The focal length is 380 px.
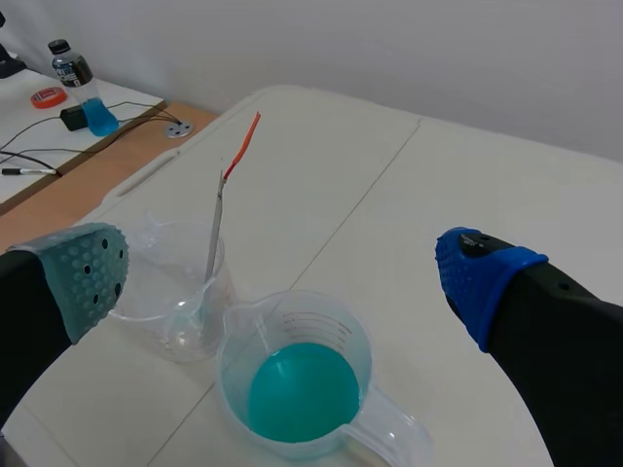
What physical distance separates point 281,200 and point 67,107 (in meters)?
0.960

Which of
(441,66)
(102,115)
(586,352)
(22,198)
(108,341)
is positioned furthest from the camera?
(102,115)

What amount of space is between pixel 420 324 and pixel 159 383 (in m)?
0.224

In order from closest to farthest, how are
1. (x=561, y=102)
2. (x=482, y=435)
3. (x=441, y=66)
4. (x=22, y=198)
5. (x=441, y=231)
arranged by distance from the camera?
(x=482, y=435) → (x=441, y=231) → (x=561, y=102) → (x=441, y=66) → (x=22, y=198)

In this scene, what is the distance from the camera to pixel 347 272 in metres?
0.371

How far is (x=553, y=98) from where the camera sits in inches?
21.96

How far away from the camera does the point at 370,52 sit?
2.172ft

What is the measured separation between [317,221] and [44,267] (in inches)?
13.47

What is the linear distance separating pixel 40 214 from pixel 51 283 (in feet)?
2.878

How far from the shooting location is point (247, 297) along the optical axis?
36.2 centimetres

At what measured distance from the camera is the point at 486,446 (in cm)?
26.5

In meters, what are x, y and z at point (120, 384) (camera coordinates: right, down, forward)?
(-0.163, 0.127, 0.311)

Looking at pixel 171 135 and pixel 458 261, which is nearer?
pixel 458 261

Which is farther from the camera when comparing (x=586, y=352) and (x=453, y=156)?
(x=453, y=156)

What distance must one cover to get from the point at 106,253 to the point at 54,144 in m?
1.060

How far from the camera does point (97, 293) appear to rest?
3.87 inches

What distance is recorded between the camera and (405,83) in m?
0.667

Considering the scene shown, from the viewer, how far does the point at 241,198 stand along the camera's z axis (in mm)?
452

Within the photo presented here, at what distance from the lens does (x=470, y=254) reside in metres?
0.099

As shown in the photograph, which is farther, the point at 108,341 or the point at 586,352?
the point at 108,341

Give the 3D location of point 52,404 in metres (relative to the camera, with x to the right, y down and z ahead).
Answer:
(-0.215, 0.140, 0.304)

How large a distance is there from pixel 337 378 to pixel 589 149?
55.5cm

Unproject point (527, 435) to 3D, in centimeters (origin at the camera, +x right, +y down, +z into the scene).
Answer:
(14.9, 14.6, 26.8)
